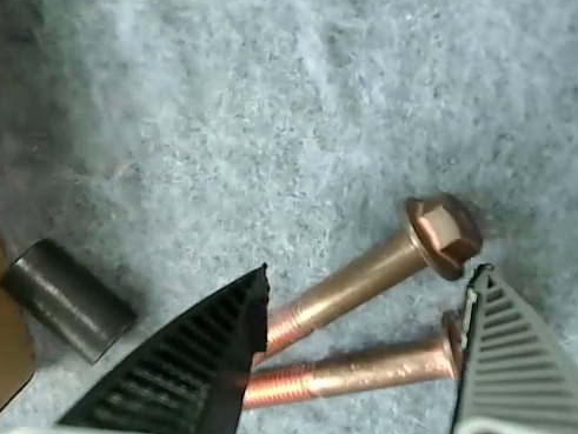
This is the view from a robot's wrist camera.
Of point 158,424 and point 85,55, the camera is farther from point 85,55.
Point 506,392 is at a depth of 0.086 meters.
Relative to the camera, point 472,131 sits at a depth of 0.115 meters.
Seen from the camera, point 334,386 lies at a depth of 0.137 meters.
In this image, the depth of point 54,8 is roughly 0.128 meters.
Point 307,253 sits 0.136 meters from the camera.
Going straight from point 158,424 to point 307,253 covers 0.062 meters.
